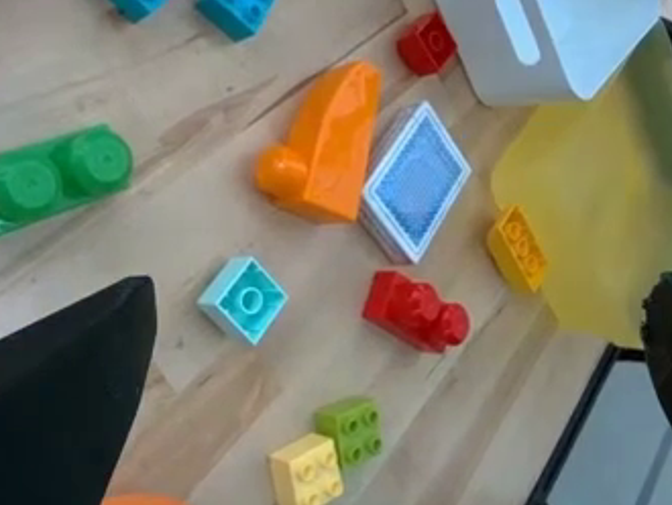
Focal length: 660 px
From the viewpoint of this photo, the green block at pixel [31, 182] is 25.6 centimeters away.
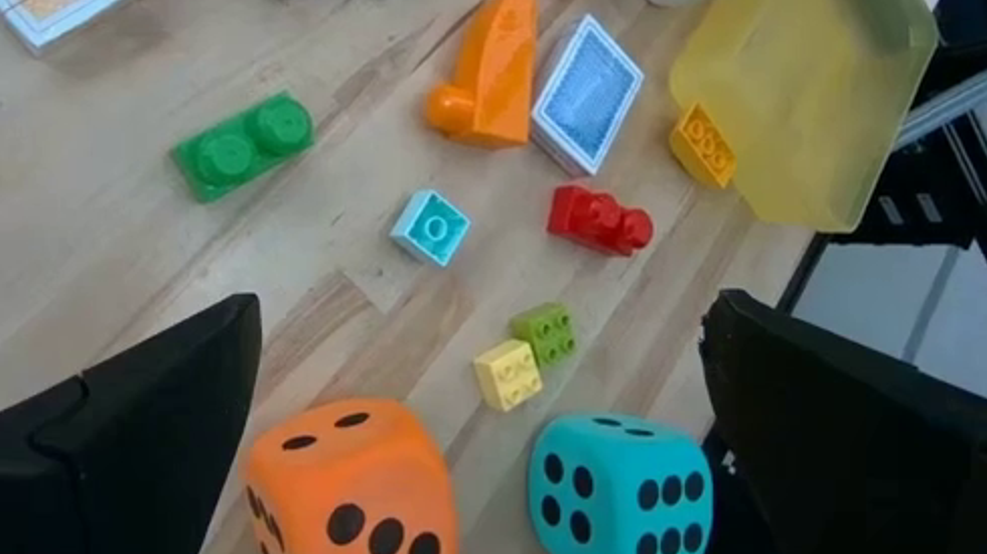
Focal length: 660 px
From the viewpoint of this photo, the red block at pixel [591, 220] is 41.5 centimeters away.
